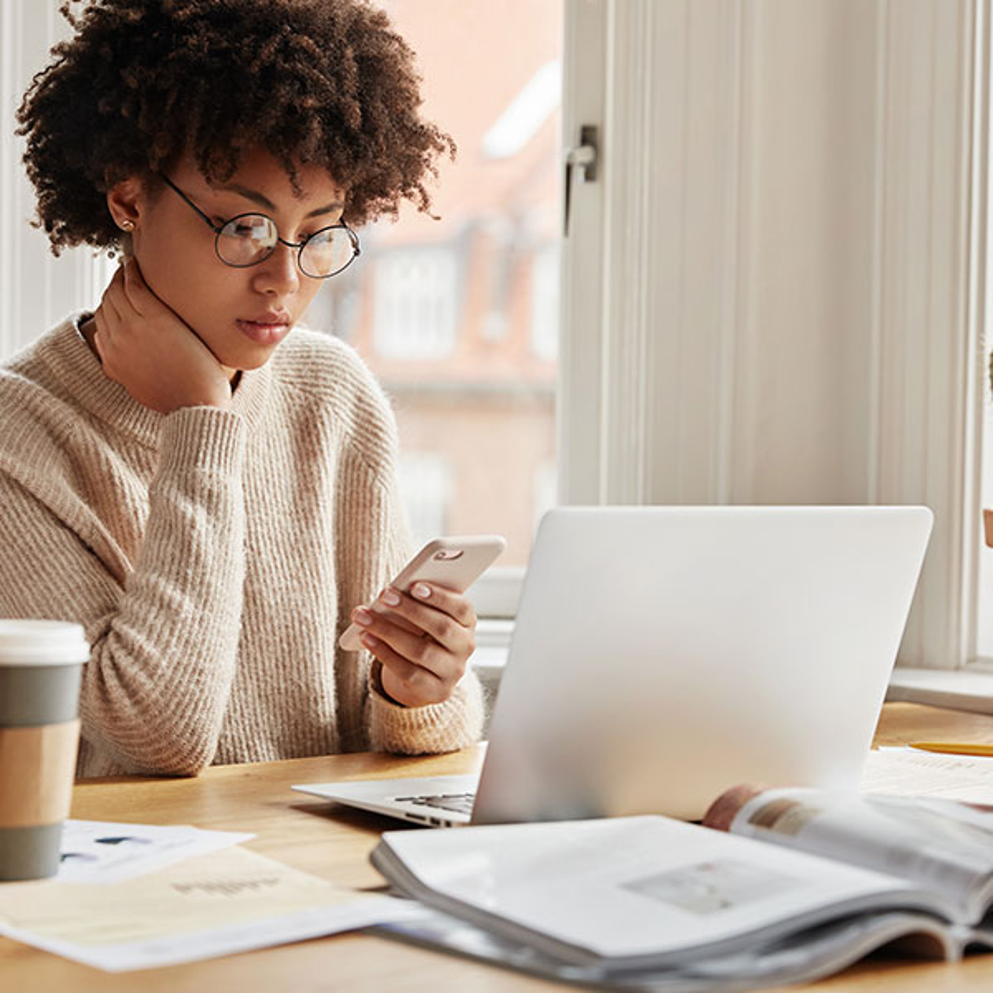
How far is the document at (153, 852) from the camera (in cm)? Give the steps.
Opposite edges: (64, 827), (253, 837)
Actual size ≈ 11.7 cm
Apparent size = √((253 − 64)² + (837 − 827)²) = 189 px
Focal length ≈ 2530 px
Depth = focal length × actual size / apparent size = 2530 × 11.7 / 189 = 156.6 cm
